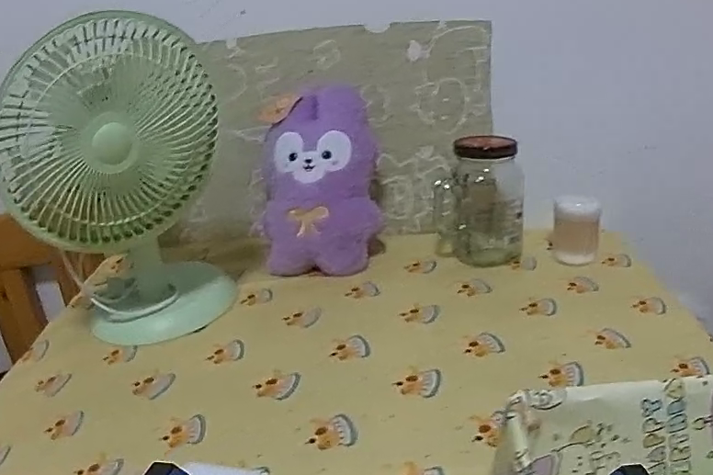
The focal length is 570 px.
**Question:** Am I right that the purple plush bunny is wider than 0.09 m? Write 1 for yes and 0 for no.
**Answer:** 1

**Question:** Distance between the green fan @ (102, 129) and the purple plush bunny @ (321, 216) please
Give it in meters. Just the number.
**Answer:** 0.272

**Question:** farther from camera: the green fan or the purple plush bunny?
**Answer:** purple plush bunny

